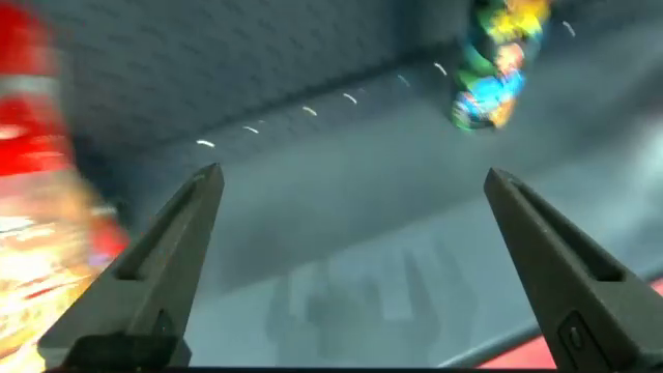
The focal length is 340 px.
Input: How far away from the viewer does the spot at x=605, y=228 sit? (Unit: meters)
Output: Roughly 0.305 meters from the viewpoint.
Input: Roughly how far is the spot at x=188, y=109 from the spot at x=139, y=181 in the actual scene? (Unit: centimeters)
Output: They're about 9.9 centimeters apart.
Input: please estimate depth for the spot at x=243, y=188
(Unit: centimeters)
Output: The camera is 37.8 centimeters from the spot at x=243, y=188.
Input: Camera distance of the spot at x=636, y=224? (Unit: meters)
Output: That's 0.305 meters.
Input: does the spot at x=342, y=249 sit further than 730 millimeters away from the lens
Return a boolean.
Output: false
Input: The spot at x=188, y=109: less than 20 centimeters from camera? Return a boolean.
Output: false
